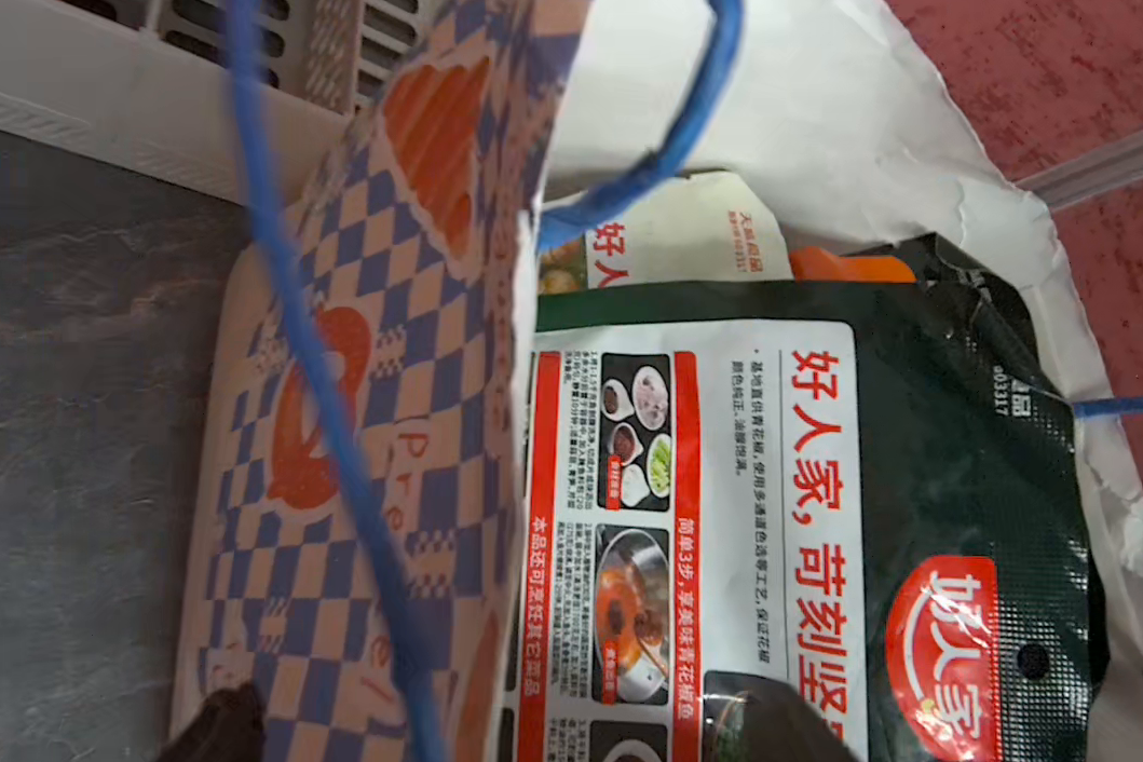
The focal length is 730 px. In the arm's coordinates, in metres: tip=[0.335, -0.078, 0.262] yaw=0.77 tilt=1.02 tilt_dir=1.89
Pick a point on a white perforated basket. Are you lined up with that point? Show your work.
White perforated basket: pixel (96, 75)
Where the gripper would land if lowered vertically: (280, 689)
Offset right in the picture ≈ -0.060 m
Offset up in the picture ≈ 0.197 m
Picture right, in the arm's axes = (cos(yaw), sin(yaw)) = (cos(0.77), sin(0.77)) = (0.718, 0.696)
Picture up, in the arm's axes = (-sin(yaw), cos(yaw)) = (-0.696, 0.718)
Move = offset right × picture right + offset up × picture up = -0.060 × (0.718, 0.696) + 0.197 × (-0.696, 0.718) = (-0.180, 0.100) m
Goal = tip + move = (0.335, -0.078) + (-0.180, 0.100) = (0.155, 0.022) m
Length of the move = √((-0.180)² + 0.100²) = 0.206 m
Lined up (within 0.02 m)? 0.206 ≥ 0.02, so no
